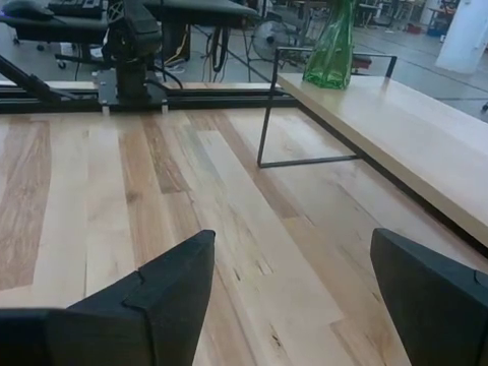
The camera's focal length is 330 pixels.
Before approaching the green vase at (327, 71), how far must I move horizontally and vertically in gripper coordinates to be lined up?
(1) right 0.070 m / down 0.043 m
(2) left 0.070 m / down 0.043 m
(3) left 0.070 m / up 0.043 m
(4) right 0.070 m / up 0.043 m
4
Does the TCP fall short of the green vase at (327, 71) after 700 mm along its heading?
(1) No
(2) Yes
1
